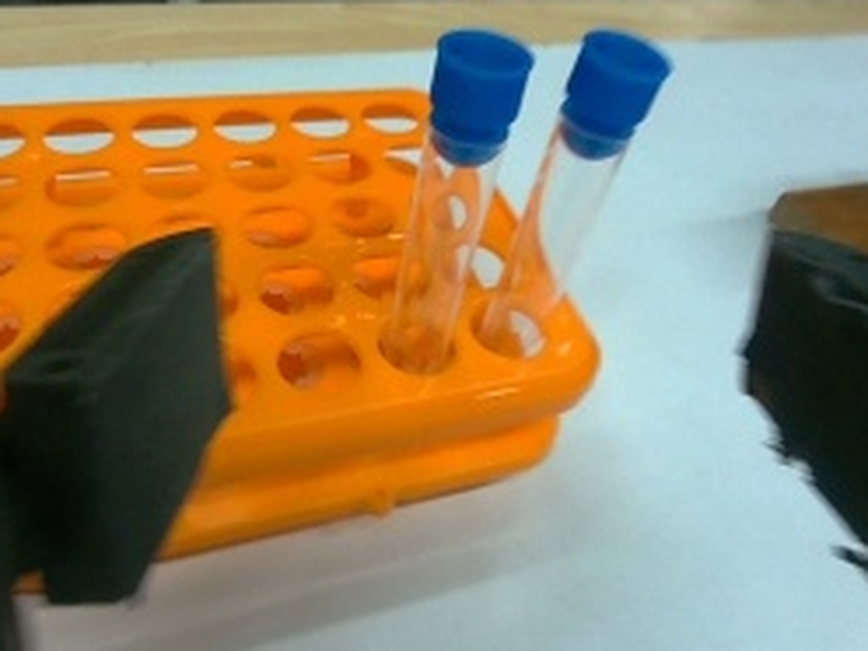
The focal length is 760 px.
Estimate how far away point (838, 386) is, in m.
0.08
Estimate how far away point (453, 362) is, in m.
0.17
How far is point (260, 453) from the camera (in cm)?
15.1
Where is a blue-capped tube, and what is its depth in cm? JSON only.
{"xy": [621, 71], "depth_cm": 12.9}
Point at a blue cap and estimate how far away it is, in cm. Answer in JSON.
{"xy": [481, 75], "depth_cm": 12.2}
